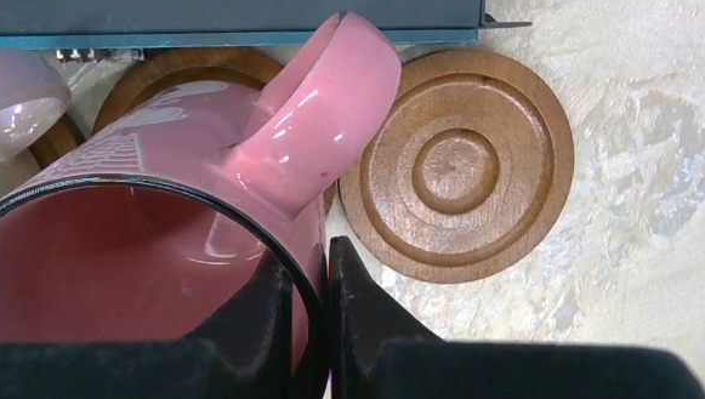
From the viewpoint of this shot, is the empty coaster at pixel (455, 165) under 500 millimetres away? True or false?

true

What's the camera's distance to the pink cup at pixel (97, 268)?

149 millimetres

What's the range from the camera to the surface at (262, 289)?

101 millimetres

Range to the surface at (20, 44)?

176 millimetres

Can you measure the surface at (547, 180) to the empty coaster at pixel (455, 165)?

44 millimetres

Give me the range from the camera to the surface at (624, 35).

249 millimetres

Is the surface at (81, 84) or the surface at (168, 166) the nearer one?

the surface at (168, 166)

